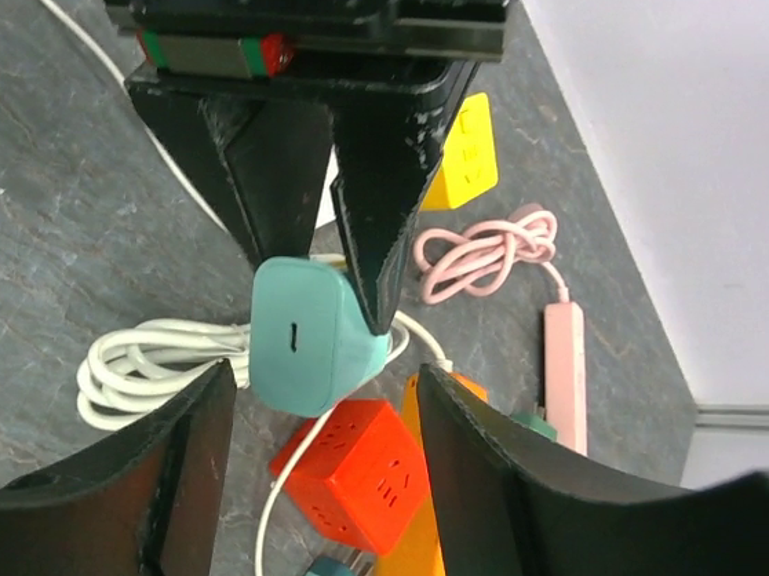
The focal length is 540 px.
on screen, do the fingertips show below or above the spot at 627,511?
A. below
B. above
B
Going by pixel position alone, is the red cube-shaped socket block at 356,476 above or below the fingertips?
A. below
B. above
A
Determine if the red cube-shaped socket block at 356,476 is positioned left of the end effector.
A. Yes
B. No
B
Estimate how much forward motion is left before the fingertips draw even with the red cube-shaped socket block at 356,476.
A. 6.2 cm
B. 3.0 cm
B
